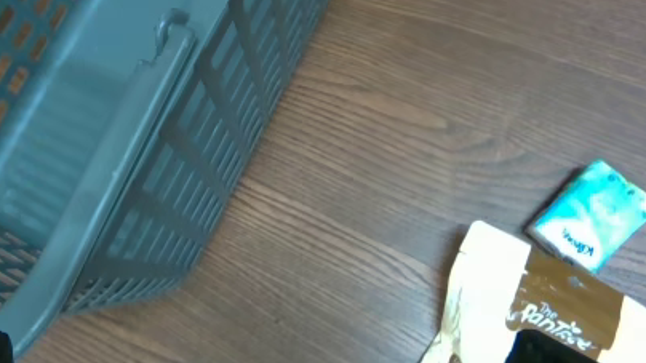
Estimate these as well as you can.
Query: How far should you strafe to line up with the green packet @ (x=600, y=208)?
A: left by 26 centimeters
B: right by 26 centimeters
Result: B
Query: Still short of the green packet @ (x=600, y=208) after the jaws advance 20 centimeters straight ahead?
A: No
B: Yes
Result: B
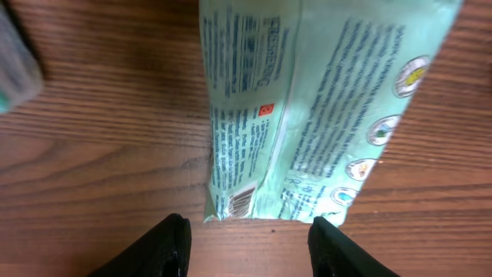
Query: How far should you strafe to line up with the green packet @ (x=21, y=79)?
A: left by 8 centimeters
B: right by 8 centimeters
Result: A
